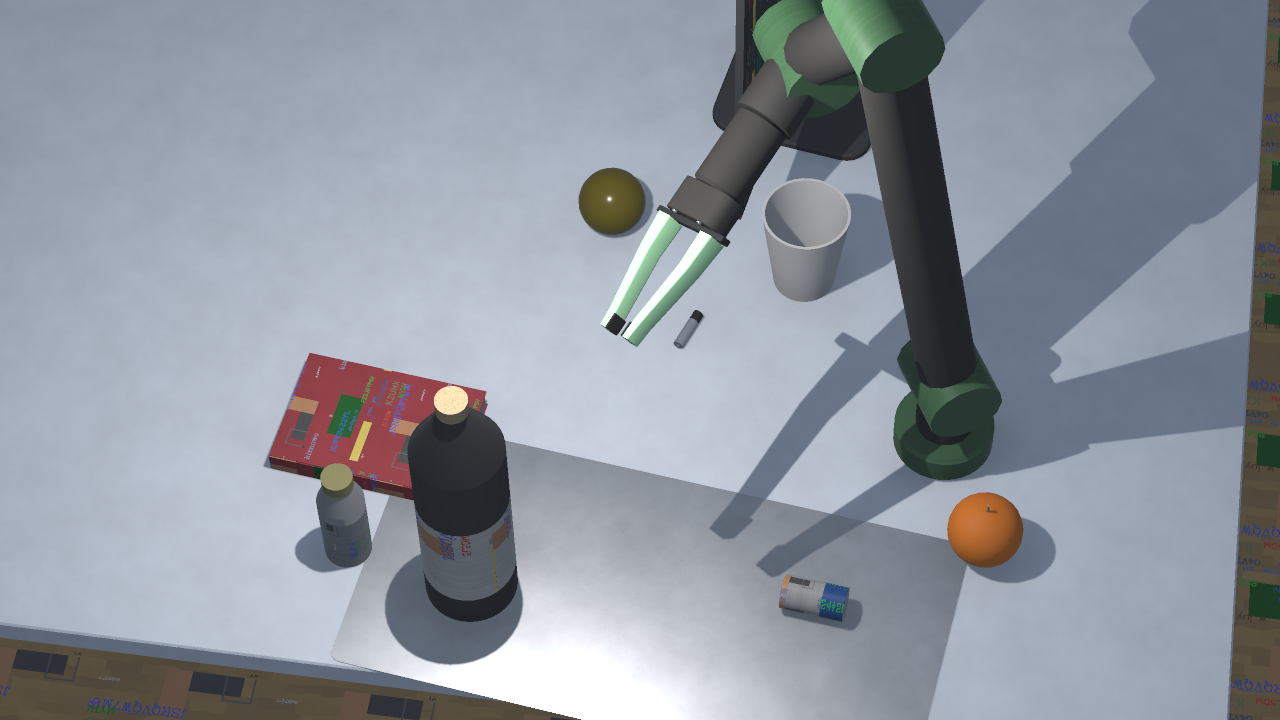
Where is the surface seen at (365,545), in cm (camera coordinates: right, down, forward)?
(-26.1, 17.6, 309.0)

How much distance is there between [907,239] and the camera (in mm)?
2833

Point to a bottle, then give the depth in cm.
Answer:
(343, 517), 303.1 cm

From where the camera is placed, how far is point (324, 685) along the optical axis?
12.331 ft

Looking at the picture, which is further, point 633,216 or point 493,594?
point 633,216

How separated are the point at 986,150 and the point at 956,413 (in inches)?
16.50

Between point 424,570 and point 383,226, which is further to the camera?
point 383,226

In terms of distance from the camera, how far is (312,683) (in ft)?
12.34

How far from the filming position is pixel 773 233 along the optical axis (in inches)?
125.53

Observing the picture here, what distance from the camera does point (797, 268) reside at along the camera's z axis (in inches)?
126.51

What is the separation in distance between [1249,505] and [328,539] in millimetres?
1301

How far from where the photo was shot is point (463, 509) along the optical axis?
290.3cm

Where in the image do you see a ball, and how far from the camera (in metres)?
[612,201], 3.271 metres

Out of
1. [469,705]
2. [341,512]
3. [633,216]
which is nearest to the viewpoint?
[341,512]

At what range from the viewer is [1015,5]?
137.37 inches

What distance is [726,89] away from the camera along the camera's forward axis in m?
3.42

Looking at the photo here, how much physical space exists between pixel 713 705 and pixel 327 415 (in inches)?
19.15

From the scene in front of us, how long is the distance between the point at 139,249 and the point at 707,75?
0.62 metres

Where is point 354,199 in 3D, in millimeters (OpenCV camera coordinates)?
(-295, -166, 3355)
